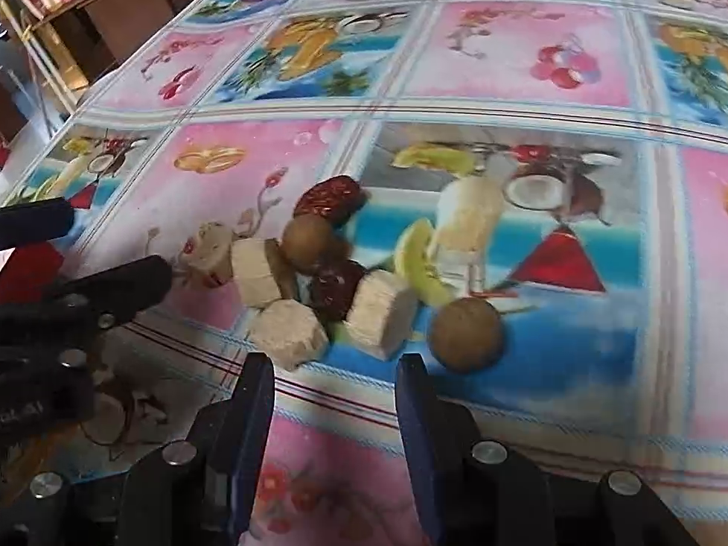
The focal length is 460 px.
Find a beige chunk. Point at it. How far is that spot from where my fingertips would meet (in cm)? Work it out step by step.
Where the fingertips would meet: at (337, 373), depth ≈ 12.9 cm
Beige chunk: at (382, 313), depth ≈ 13.4 cm
Ahead = object depth - fingertip depth = 13.4 - 12.9 = 0.5 cm
Right of the fingertips ≈ 1.3 cm
Down from the fingertips ≈ -1.7 cm
Distance = sqrt(ahead^2 + right^2 + down^2) = sqrt(0.5^2 + 1.3^2 + (-1.7)^2) = 2.2 cm
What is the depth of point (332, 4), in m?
0.354
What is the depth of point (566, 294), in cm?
13.9
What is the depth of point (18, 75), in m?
3.151
